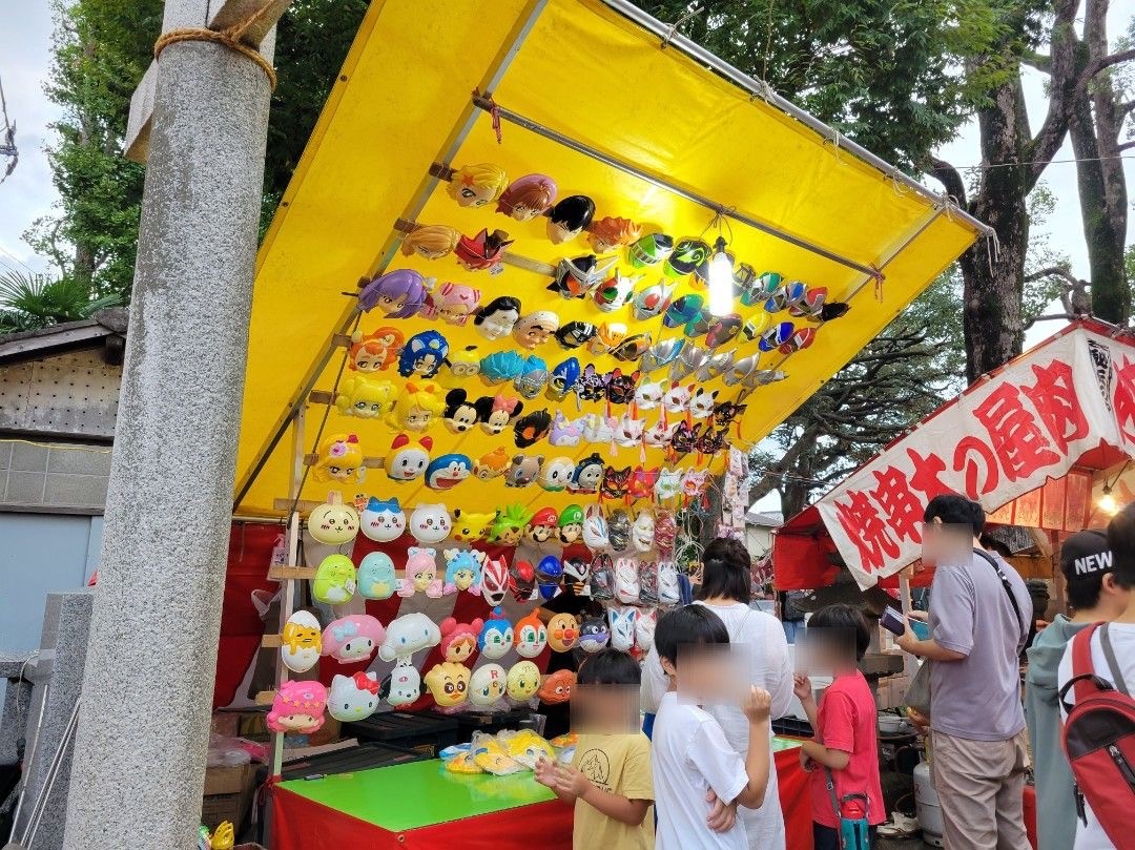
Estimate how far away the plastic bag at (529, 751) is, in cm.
502.0
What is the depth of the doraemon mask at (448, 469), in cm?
545.3
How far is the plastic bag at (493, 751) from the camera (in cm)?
481.6
